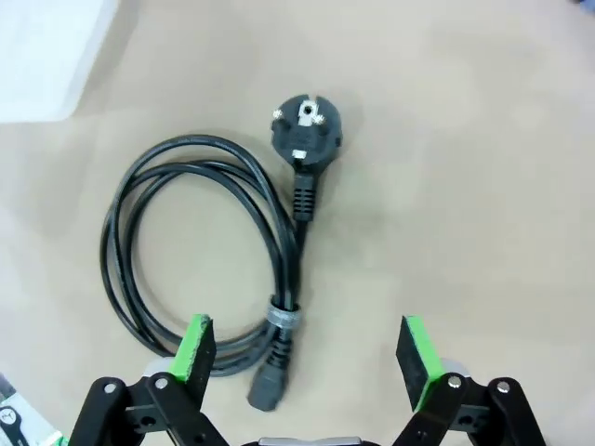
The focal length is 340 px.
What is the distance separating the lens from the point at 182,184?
0.717 feet

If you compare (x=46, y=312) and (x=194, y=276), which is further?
(x=46, y=312)

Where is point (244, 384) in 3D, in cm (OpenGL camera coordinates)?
(-4.0, -11.3, -23.0)

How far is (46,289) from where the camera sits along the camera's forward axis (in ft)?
0.892

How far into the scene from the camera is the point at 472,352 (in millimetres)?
190

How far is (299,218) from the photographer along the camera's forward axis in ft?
0.640

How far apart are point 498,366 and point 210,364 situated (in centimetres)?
18.6

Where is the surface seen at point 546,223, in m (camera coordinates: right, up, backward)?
(0.154, 0.005, -0.169)

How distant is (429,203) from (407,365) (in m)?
0.102

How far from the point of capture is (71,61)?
0.200 m

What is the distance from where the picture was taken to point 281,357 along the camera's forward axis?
0.665 feet

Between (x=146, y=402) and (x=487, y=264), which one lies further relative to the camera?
(x=487, y=264)

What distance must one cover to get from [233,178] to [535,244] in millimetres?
196

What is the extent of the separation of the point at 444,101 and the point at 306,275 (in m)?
0.136

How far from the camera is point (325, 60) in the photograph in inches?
7.34

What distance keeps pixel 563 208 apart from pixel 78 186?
36.4cm

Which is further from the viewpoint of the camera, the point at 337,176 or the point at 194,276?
the point at 194,276

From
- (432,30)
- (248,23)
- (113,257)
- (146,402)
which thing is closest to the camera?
(146,402)

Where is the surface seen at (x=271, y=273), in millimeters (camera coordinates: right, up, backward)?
(-17, -27, -212)

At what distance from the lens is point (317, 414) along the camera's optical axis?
0.220 m

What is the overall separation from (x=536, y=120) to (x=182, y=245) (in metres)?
0.248

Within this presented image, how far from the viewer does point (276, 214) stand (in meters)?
0.193

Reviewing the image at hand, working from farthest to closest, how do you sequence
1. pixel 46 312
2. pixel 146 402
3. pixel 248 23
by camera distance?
1. pixel 46 312
2. pixel 248 23
3. pixel 146 402
